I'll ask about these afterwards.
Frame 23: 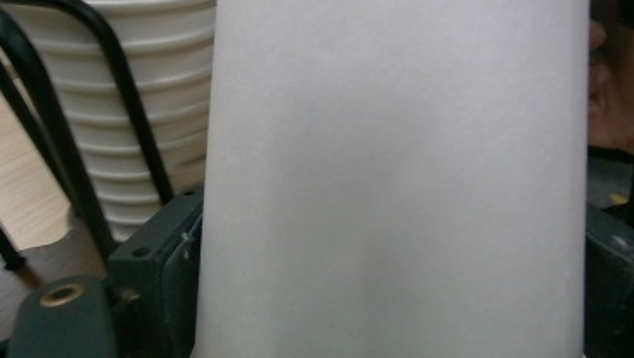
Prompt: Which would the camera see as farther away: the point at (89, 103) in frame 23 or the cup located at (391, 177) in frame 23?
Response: point at (89, 103) in frame 23

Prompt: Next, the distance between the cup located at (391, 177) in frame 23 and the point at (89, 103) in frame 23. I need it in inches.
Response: 5.2

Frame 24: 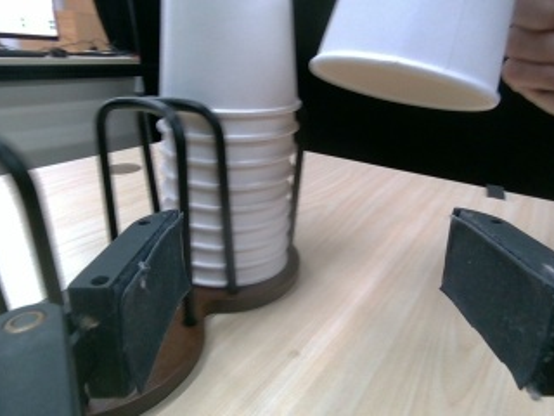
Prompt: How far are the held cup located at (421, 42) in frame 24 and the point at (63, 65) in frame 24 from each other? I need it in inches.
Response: 55.4

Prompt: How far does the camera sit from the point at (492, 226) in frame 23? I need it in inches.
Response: 2.2

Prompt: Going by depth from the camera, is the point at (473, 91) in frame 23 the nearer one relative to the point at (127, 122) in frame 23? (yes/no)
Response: yes

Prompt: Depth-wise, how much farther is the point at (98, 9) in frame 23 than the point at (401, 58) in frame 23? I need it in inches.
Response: 2.5

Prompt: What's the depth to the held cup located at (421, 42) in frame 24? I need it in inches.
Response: 5.7

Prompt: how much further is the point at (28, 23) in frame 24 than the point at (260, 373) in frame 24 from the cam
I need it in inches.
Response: 50.3

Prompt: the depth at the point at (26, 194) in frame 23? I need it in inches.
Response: 9.1

